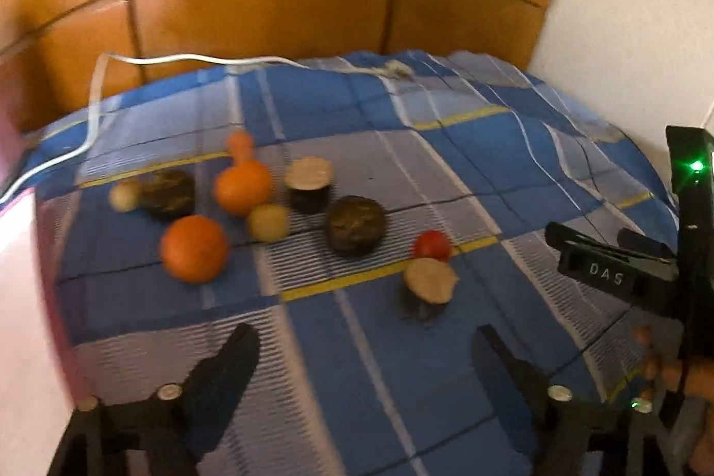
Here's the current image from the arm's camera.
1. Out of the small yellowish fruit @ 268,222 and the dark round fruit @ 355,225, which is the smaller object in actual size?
the small yellowish fruit
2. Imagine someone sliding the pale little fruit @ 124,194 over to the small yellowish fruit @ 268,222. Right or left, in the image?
right
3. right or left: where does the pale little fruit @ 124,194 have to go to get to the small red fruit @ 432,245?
right
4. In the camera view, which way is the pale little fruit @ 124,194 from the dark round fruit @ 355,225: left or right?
left
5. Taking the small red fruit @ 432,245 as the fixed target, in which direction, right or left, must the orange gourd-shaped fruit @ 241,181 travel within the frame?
right
